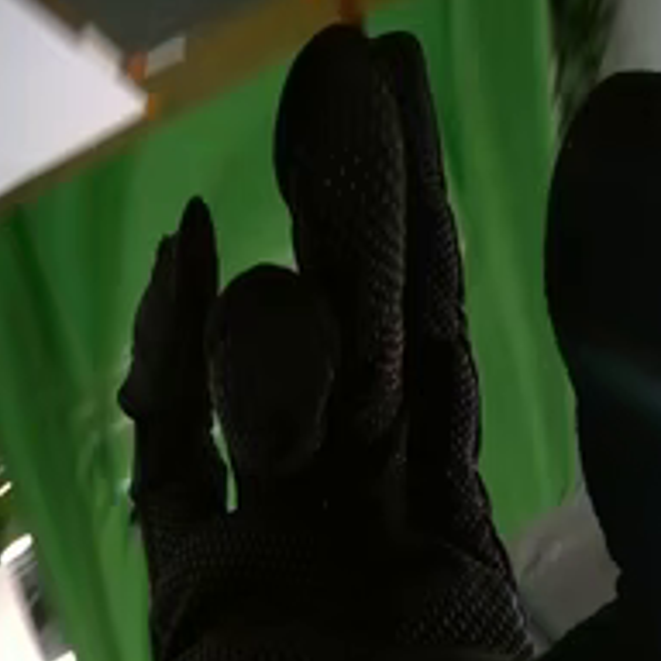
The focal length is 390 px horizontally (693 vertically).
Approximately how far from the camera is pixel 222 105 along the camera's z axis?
118.6 cm

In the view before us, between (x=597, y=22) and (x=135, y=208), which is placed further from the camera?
(x=597, y=22)

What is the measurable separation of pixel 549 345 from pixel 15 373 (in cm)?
179.7

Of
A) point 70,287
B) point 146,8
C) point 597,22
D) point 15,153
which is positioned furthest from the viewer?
point 597,22

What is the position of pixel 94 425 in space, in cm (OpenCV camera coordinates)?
(-74.3, 16.7, 119.6)

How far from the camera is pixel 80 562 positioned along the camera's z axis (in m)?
1.23

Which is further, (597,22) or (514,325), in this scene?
(597,22)

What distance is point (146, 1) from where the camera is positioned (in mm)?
183

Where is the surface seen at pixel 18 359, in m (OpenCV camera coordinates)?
(-0.938, 0.050, 1.128)

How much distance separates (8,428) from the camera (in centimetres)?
113.4

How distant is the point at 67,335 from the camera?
3.795 feet

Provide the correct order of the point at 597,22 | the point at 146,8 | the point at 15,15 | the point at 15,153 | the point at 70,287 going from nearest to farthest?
the point at 15,15, the point at 146,8, the point at 15,153, the point at 70,287, the point at 597,22

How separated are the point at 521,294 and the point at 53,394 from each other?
1564 mm

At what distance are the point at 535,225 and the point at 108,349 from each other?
4.712 ft

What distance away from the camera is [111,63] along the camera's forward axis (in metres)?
0.21

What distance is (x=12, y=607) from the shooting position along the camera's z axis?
2616mm

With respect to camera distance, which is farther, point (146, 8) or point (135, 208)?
point (135, 208)

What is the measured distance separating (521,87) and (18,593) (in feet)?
11.46

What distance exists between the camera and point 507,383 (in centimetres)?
146.1

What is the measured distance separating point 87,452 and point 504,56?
1.51 metres

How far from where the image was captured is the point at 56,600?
122.6 cm

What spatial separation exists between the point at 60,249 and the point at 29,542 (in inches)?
20.72

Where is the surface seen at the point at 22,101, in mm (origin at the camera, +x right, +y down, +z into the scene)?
(-164, -69, 198)
